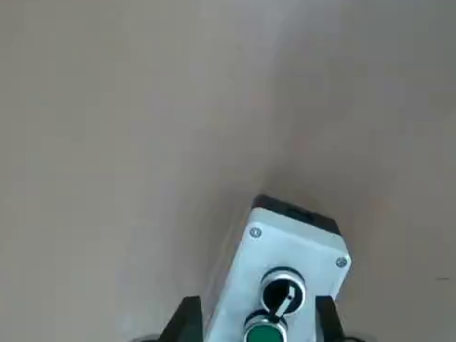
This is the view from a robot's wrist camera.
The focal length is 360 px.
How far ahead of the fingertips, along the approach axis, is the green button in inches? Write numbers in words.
two inches

